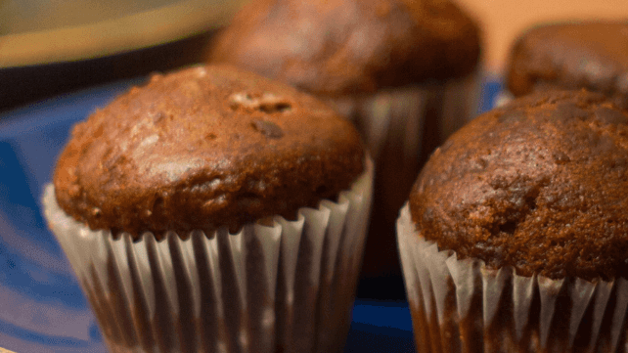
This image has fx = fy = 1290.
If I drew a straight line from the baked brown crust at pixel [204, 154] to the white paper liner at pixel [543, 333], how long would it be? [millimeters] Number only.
71
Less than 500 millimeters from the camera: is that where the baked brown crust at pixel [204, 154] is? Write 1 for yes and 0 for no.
1
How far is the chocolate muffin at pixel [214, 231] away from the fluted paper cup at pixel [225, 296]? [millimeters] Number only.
19
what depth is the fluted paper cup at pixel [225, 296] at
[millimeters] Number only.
260
